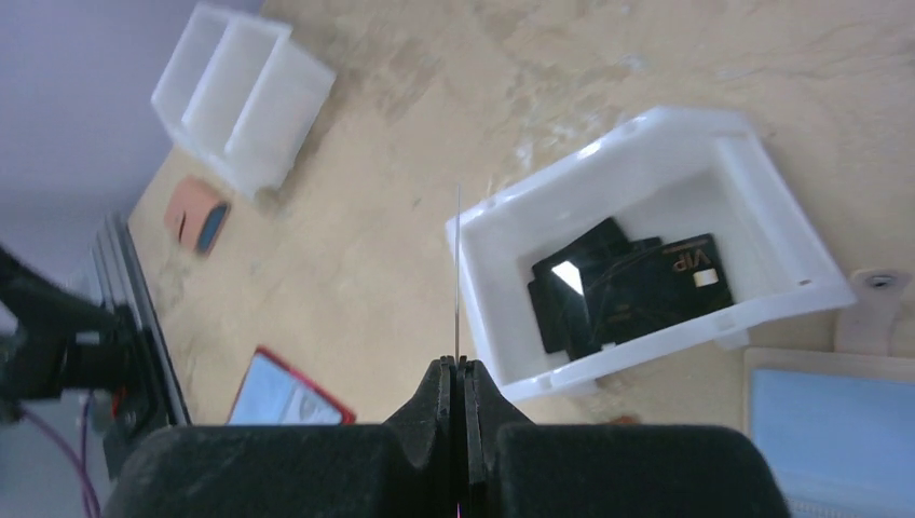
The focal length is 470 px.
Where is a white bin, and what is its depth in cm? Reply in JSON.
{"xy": [678, 175], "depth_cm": 29.2}
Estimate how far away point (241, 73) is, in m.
0.550
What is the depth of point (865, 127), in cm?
26.1
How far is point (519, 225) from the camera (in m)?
0.306
